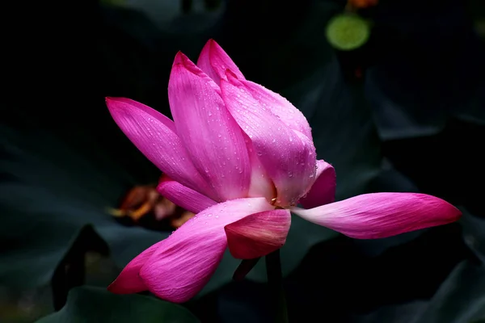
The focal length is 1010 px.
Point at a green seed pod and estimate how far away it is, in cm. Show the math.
Location: (347, 31)
Edges: (326, 32), (369, 31)
Size in the image = √((369 − 326)² + (32 − 31)²) = 43 px
True size ≈ 5.6 cm
Distance from the camera = focal length × true size ÷ size in the image = 1010 × 5.6 ÷ 43 = 131.5 cm
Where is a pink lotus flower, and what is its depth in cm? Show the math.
Location: (242, 178)
Edges: (116, 123), (453, 220)
Size in the image = √((453 − 116)² + (220 − 123)²) = 351 px
True size ≈ 20.2 cm
Distance from the camera = focal length × true size ÷ size in the image = 1010 × 20.2 ÷ 351 = 58.1 cm
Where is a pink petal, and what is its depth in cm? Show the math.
Location: (381, 214)
Edges: (294, 212), (459, 211)
Size in the image = √((459 − 294)² + (212 − 211)²) = 165 px
True size ≈ 9.3 cm
Distance from the camera = focal length × true size ÷ size in the image = 1010 × 9.3 ÷ 165 = 56.9 cm
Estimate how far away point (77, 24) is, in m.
1.287
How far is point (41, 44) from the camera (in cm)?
125.5
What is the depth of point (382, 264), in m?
1.082
